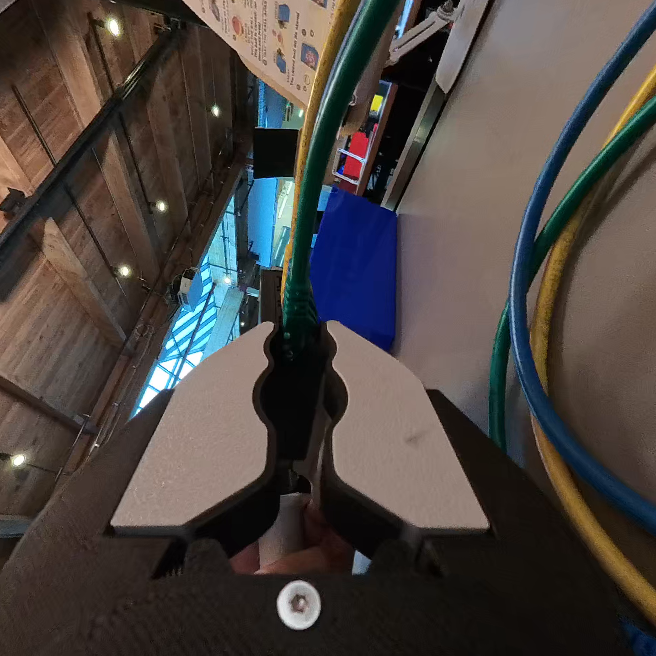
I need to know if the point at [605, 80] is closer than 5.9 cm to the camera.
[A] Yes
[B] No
[B] No
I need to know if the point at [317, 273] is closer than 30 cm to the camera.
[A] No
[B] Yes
[A] No
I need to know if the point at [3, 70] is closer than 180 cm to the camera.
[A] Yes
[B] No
[B] No
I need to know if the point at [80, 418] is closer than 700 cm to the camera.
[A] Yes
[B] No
[A] Yes
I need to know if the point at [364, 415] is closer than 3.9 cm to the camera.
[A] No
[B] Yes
[A] No
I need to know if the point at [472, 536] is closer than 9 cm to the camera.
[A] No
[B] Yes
[B] Yes
